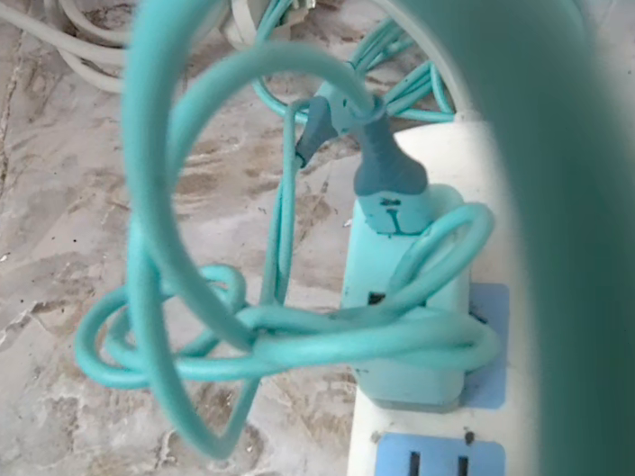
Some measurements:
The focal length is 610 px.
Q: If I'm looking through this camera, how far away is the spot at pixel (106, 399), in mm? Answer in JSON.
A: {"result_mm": 225}
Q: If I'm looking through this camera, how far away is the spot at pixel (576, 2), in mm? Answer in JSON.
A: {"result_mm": 236}
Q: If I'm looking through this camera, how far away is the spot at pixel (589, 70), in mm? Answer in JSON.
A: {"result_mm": 223}
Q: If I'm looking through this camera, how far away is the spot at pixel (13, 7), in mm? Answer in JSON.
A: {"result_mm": 345}
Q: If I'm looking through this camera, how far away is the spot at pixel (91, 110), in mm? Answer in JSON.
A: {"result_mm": 293}
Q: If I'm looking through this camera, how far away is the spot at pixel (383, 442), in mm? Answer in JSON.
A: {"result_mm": 160}
